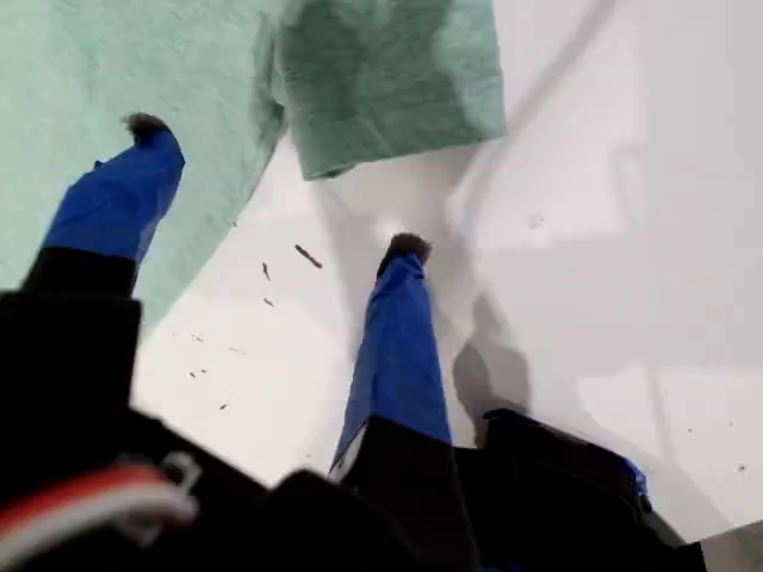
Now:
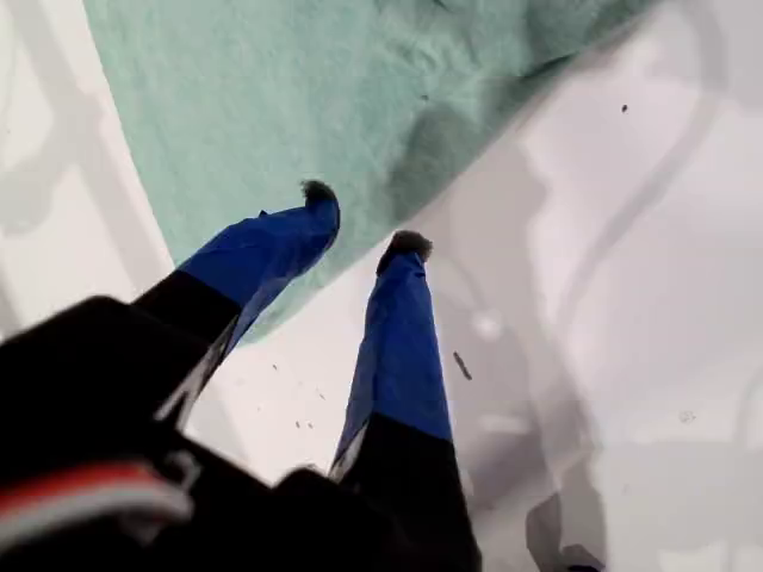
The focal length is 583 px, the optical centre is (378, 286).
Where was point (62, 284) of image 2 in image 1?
out of view
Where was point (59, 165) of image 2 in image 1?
out of view
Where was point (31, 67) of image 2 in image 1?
out of view
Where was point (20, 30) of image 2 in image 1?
out of view
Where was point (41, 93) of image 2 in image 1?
out of view
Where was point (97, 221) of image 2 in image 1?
out of view
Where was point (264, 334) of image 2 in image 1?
hidden
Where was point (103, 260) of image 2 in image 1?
out of view
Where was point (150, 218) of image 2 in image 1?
out of view
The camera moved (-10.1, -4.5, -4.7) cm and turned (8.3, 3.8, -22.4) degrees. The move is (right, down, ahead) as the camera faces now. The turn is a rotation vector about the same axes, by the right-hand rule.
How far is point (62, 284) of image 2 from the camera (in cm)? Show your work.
Same point in image 1: out of view, so can't triangulate
Depth by eye ≈ 43.1 cm
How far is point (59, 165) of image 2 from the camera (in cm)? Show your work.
Same point in image 1: out of view, so can't triangulate
Depth by eye ≈ 40.3 cm
